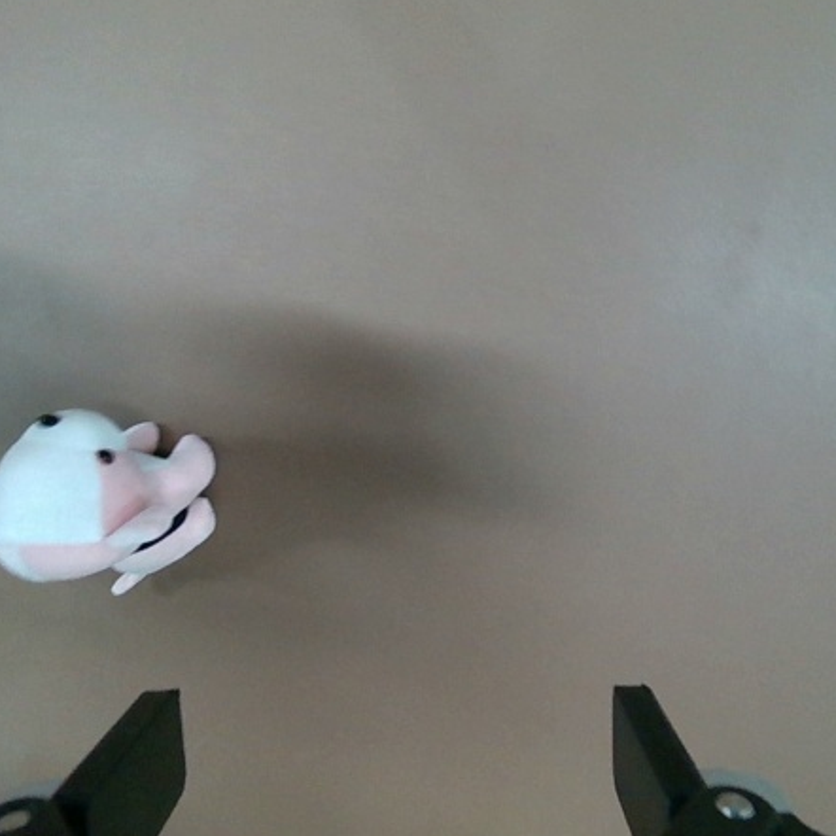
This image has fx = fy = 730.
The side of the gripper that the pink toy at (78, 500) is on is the left.
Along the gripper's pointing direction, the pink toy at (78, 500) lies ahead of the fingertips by 30.9 cm.
